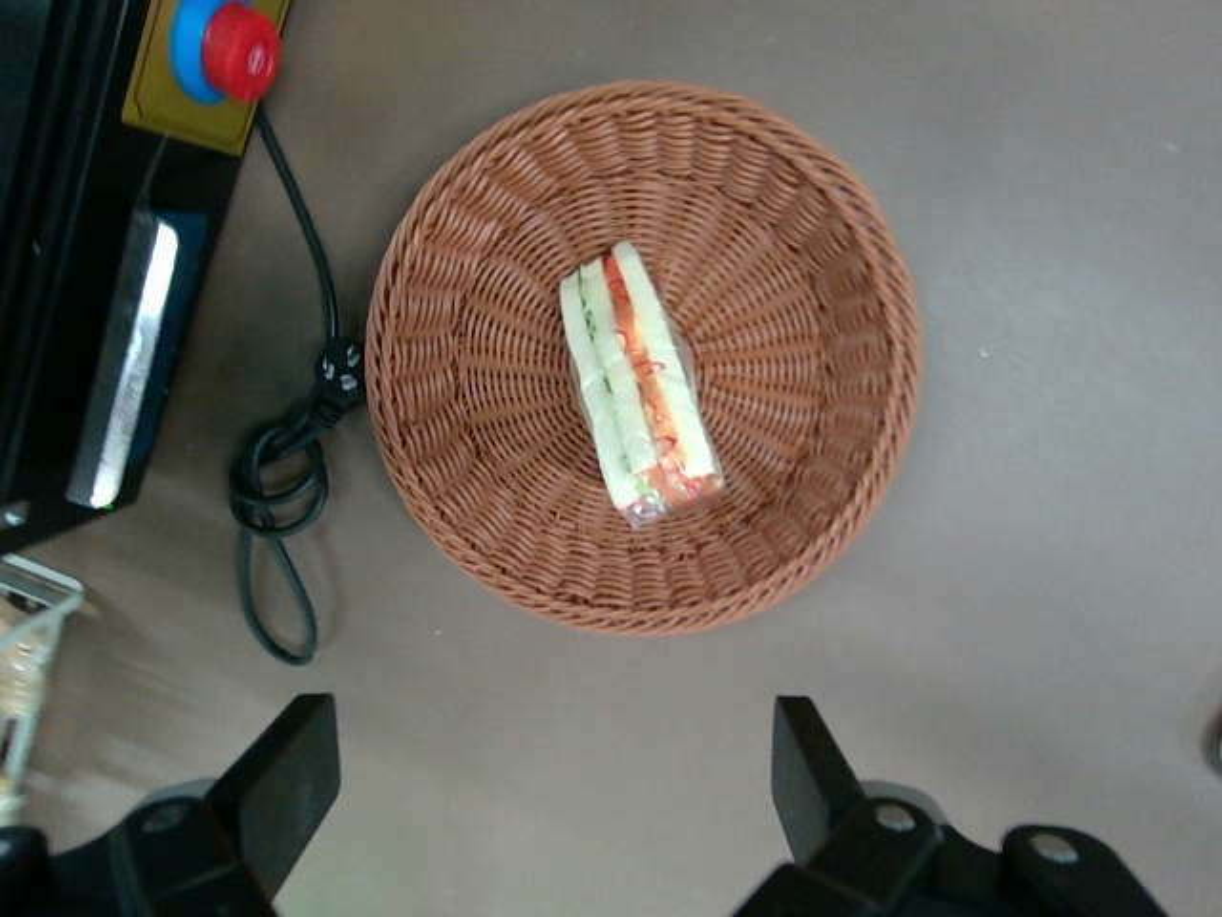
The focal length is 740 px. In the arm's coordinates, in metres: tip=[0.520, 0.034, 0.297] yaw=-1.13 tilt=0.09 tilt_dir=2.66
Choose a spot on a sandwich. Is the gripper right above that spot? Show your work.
Sandwich: at (642, 405)
Going straight down, the gripper lands at: (613, 501)
Error right in the picture ≈ 0.013 m
Error up in the picture ≈ 0.039 m
Picture right, in the arm's axes = (cos(yaw), sin(yaw)) = (cos(-1.13), sin(-1.13)) = (0.427, -0.904)
Picture up, in the arm's axes = (-sin(yaw), cos(yaw)) = (0.904, 0.427)
Move = error right × picture right + error up × picture up = 0.013 × (0.427, -0.904) + 0.039 × (0.904, 0.427) = (0.041, 0.005) m
Goal = tip + move = (0.520, 0.034) + (0.041, 0.005) = (0.561, 0.039) m
Distance to move = √(0.041² + 0.005²) = 0.041 m
Lined up (within 0.02 m)? 0.041 ≥ 0.02, so no
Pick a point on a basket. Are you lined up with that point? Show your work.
Basket: at (478, 230)
Going straight down, the gripper lands at: (613, 501)
Error right in the picture ≈ -0.079 m
Error up in the picture ≈ 0.127 m
Picture right, in the arm's axes = (cos(yaw), sin(yaw)) = (cos(-1.13), sin(-1.13)) = (0.427, -0.904)
Picture up, in the arm's axes = (-sin(yaw), cos(yaw)) = (0.904, 0.427)
Move = error right × picture right + error up × picture up = -0.079 × (0.427, -0.904) + 0.127 × (0.904, 0.427) = (0.081, 0.126) m
Goal = tip + move = (0.520, 0.034) + (0.081, 0.126) = (0.601, 0.160) m
Distance to move = √(0.081² + 0.126²) = 0.150 m
Lined up (within 0.02 m)? 0.150 ≥ 0.02, so no
